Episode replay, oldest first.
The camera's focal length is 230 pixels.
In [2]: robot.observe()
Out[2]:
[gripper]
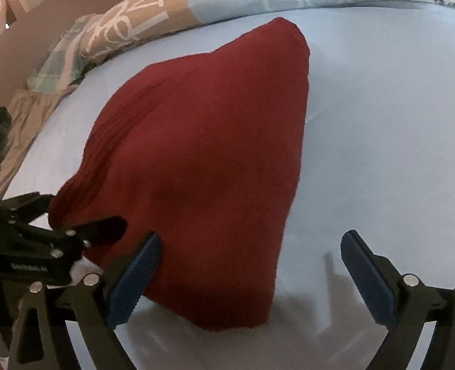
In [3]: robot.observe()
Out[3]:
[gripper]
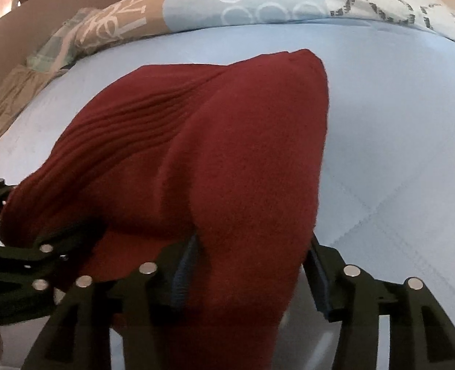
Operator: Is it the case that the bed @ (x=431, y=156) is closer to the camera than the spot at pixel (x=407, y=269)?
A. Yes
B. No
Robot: B. No
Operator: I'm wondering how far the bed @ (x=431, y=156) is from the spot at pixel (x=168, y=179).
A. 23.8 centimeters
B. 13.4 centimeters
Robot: A. 23.8 centimeters
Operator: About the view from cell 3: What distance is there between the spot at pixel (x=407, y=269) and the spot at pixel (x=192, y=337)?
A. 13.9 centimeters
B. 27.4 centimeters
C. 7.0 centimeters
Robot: A. 13.9 centimeters
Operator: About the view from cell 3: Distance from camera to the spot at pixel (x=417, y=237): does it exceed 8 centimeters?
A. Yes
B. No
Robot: A. Yes
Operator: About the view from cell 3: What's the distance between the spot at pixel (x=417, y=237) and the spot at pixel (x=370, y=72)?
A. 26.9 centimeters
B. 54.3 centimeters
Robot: A. 26.9 centimeters
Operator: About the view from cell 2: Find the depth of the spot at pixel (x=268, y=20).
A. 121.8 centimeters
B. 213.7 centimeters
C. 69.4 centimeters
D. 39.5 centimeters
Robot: D. 39.5 centimeters
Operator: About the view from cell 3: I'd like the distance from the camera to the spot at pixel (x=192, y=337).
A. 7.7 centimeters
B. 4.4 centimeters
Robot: A. 7.7 centimeters
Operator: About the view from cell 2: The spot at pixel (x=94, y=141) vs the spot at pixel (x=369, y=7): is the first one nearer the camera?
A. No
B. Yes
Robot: B. Yes
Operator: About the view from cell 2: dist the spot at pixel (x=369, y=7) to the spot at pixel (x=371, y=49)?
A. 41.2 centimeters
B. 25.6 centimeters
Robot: B. 25.6 centimeters
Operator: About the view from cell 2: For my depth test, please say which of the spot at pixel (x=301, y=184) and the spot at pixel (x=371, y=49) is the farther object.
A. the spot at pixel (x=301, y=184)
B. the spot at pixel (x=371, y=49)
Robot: B. the spot at pixel (x=371, y=49)
